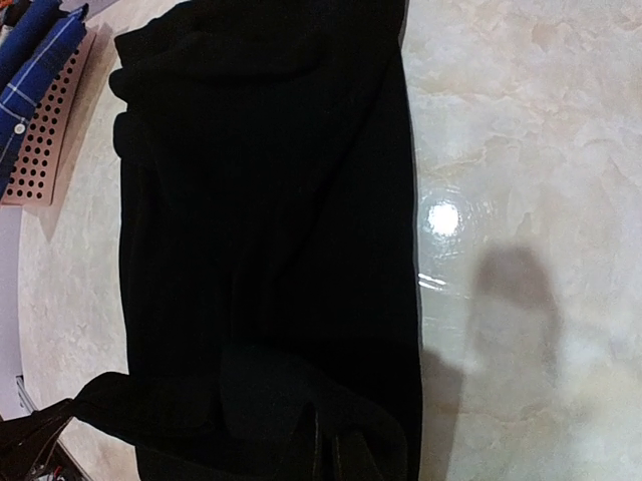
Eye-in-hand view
nearer the camera, the spot at pixel 153,165 or the spot at pixel 496,261 ... spot at pixel 496,261
viewer distance to the pale perforated basket at 50,129 (centimeters) ... 34.6
3D distance between the pale perforated basket at 50,129 and the spot at pixel 500,416 (centimeters) ... 56.0
which nearer the spot at pixel 41,128 vs the spot at pixel 500,416 ... spot at pixel 500,416
